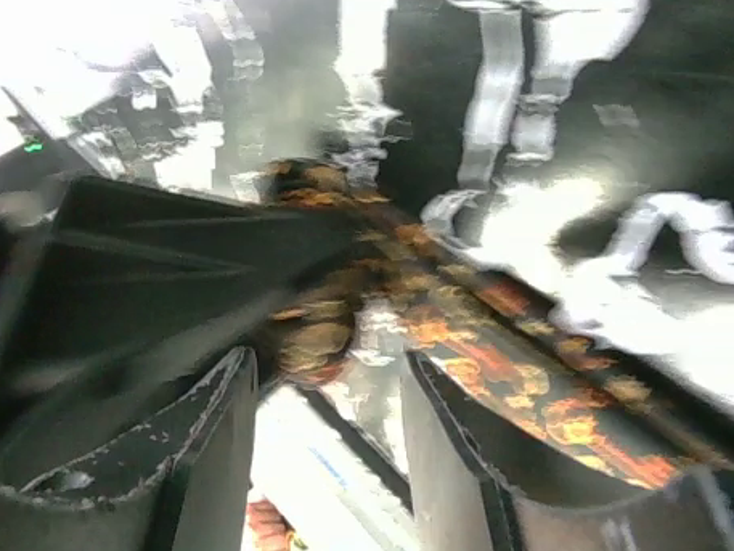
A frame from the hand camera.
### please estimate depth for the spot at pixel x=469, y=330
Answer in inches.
6.5 inches

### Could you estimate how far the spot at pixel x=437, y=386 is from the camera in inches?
4.5 inches

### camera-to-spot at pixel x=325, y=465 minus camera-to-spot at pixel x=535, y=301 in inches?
11.3 inches

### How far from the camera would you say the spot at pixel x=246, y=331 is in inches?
6.3 inches

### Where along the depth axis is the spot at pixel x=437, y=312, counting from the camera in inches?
6.8 inches

